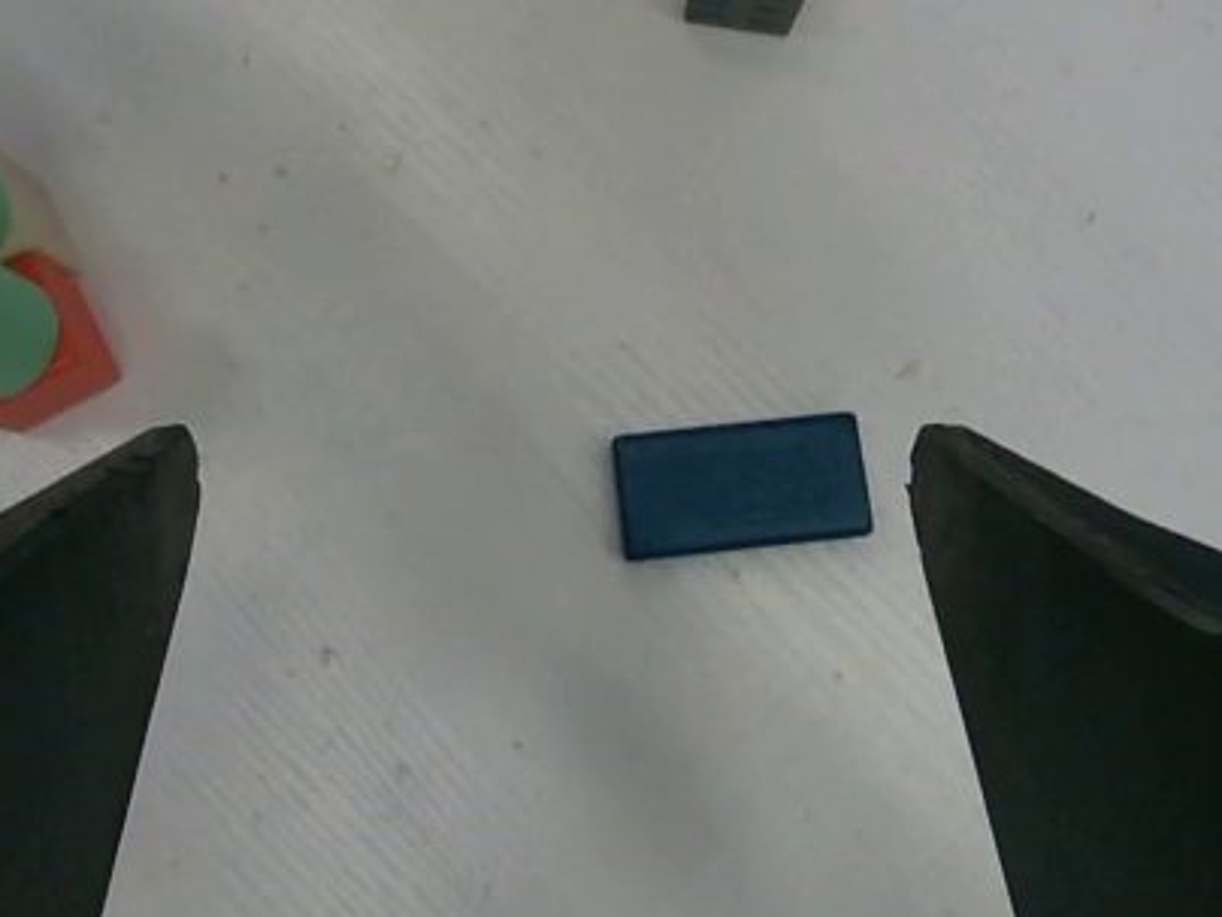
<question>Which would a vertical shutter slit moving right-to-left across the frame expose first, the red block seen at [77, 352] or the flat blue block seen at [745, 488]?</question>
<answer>The flat blue block.</answer>
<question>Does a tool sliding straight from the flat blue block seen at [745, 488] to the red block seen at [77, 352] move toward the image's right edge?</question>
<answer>No.</answer>
